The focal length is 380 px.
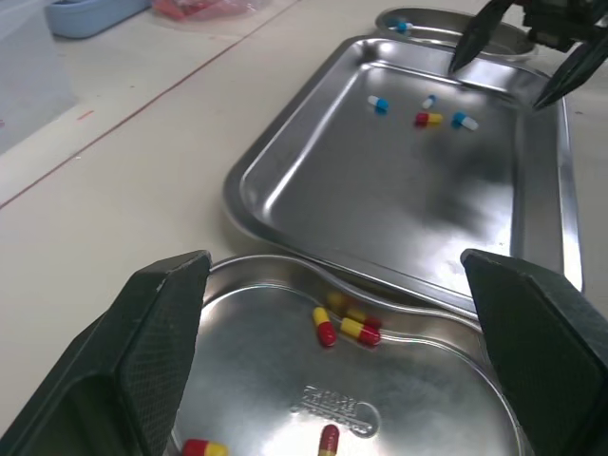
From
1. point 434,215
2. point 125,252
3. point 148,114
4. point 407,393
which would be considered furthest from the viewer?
point 148,114

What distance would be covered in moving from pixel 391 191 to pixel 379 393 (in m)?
0.140

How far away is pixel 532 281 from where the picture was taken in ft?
0.237

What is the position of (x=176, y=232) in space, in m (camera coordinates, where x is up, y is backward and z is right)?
(-0.002, -0.227, -0.079)

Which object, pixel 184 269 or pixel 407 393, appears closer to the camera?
pixel 184 269

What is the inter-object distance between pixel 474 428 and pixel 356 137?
0.717 ft

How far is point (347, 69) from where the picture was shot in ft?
1.183

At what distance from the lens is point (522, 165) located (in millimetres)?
286

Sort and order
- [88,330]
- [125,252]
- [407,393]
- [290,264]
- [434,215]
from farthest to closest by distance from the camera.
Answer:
[434,215]
[125,252]
[290,264]
[407,393]
[88,330]

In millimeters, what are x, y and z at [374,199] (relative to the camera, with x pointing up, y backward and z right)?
(20, -258, 48)

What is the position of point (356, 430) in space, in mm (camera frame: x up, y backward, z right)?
(-88, -162, 22)

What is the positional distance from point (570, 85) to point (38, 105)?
397 mm

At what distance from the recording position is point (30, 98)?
0.906 ft

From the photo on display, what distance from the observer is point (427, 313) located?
18.0 centimetres

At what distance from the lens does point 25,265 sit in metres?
0.208

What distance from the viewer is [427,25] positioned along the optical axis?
1.508 feet

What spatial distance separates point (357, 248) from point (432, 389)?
0.088 meters

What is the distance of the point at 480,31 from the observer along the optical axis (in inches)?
12.83

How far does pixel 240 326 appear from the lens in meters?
0.191

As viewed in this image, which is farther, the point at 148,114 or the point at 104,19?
the point at 104,19

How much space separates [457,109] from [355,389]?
10.78 inches

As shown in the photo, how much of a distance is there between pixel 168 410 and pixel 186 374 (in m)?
0.010

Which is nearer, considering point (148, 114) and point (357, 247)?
point (357, 247)
